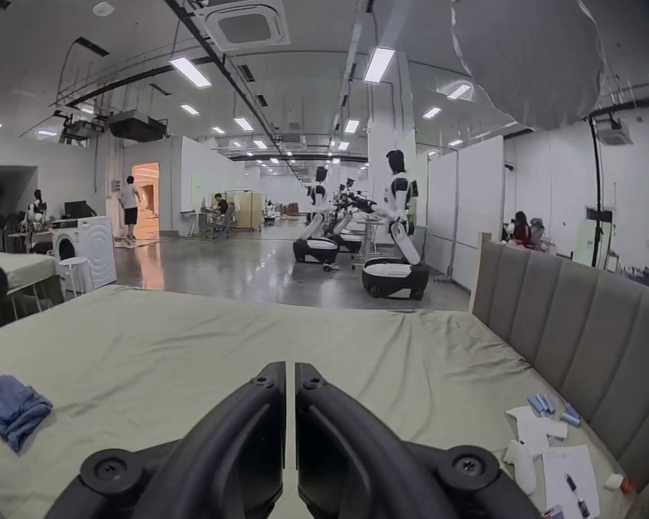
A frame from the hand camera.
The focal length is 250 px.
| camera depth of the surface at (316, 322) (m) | 0.956 |
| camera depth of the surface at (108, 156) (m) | 5.172 |
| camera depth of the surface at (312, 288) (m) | 2.947 |
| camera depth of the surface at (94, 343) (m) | 0.547 |
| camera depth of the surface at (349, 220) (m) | 5.298 |
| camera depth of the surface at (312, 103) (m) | 7.764 |
